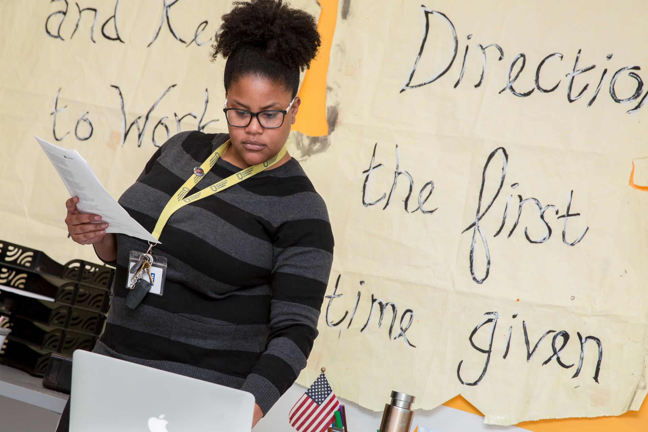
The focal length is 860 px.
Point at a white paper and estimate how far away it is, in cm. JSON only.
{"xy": [91, 192], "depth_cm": 172.2}
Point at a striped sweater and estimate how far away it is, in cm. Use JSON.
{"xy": [224, 273], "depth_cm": 180.3}
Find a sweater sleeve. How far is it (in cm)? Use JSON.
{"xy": [293, 301], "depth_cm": 177.2}
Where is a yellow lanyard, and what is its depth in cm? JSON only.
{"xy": [213, 187], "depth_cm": 188.7}
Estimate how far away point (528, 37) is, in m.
2.30
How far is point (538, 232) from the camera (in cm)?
223.3
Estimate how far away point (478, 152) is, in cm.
231.9
